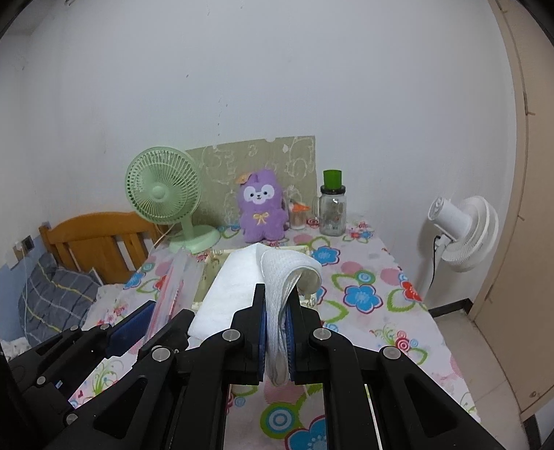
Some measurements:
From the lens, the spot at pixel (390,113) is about 24.3 inches away.
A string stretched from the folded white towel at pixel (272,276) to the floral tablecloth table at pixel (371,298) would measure 14.3 inches.
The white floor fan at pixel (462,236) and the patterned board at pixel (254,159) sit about 30.0 inches from each other.
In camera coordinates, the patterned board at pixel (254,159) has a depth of 27.5 inches.
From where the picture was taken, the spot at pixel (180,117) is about 24.8 inches away.
